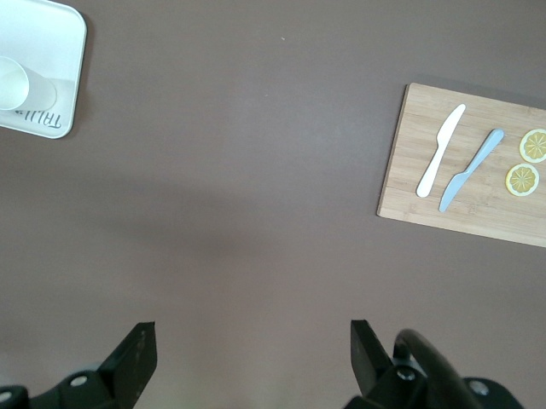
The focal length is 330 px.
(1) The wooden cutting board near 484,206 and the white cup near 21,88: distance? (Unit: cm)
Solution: 83.6 cm
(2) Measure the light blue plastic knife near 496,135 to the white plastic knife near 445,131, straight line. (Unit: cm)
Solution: 9.0 cm
